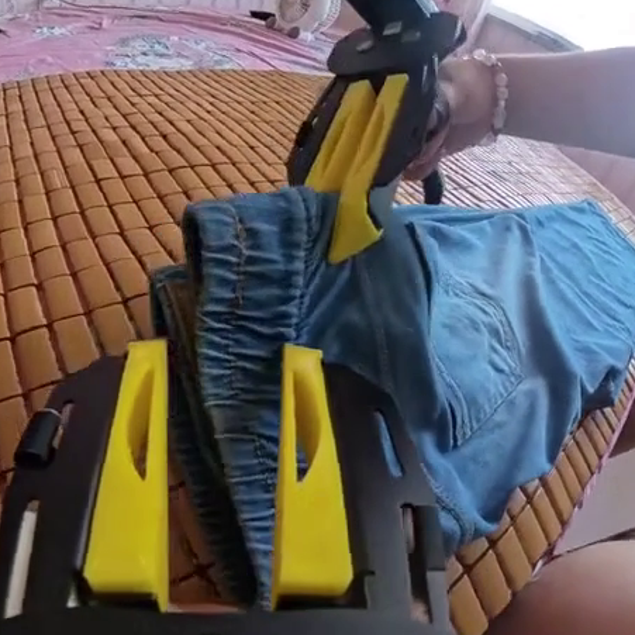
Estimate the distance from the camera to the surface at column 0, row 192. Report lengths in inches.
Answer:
Its depth is about 12.6 in.
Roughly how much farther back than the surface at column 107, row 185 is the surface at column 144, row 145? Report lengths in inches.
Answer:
Roughly 3.1 in.
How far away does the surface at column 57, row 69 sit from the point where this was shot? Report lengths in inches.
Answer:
Close to 24.7 in.
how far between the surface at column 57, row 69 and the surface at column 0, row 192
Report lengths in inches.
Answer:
Close to 21.5 in.
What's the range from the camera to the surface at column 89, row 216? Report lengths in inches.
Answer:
Roughly 13.0 in.
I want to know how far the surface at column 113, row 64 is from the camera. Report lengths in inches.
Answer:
The depth is 27.7 in.
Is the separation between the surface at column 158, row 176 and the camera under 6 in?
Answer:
No
